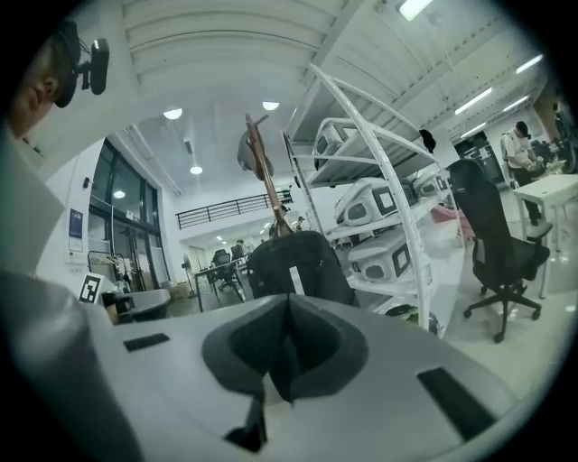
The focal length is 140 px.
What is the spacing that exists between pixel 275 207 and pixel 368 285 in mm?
701

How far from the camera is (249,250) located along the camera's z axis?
4.83m

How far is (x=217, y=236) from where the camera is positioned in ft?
18.24

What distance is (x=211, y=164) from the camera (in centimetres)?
495.7

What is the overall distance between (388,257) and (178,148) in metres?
5.91

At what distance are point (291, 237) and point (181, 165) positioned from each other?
20.230ft

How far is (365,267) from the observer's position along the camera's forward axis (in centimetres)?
73.8

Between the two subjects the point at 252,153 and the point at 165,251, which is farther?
the point at 165,251

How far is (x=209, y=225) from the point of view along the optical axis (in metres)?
5.50

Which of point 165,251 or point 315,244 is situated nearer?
point 315,244

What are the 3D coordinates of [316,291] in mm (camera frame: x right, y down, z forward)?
(76, 172, 348)

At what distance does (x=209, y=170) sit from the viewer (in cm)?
523.4

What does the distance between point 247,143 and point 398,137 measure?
824mm

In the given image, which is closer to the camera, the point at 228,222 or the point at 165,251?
the point at 165,251

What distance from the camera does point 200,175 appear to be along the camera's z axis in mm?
5245

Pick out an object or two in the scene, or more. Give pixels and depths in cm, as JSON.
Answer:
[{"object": "bag", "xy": [299, 266], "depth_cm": 41.0}]

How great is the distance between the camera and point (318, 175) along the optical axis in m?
0.87

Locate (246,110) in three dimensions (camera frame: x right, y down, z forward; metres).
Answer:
(-1.299, -3.612, 3.300)
